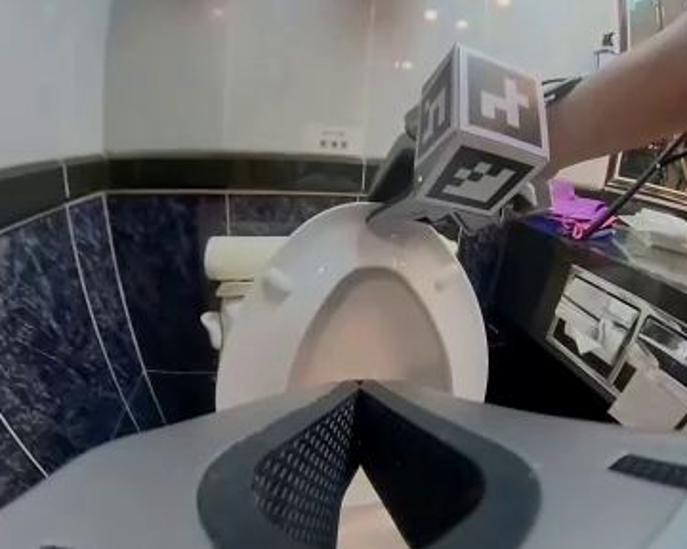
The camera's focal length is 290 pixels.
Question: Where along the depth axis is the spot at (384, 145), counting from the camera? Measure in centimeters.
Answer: 47.4 cm

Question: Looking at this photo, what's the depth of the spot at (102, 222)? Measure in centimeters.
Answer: 42.3 cm

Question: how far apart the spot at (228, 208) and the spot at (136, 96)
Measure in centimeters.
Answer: 25.0 cm

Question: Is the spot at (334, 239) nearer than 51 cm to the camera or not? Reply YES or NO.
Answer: YES

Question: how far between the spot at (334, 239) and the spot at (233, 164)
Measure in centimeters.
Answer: 25.0 cm

